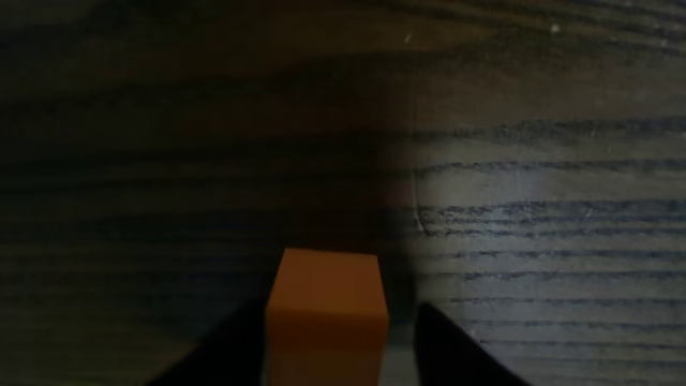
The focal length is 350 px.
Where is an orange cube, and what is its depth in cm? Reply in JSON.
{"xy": [327, 314], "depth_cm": 7.5}
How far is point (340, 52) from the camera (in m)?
0.080
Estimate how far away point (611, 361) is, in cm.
10.8
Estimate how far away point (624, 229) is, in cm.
9.4
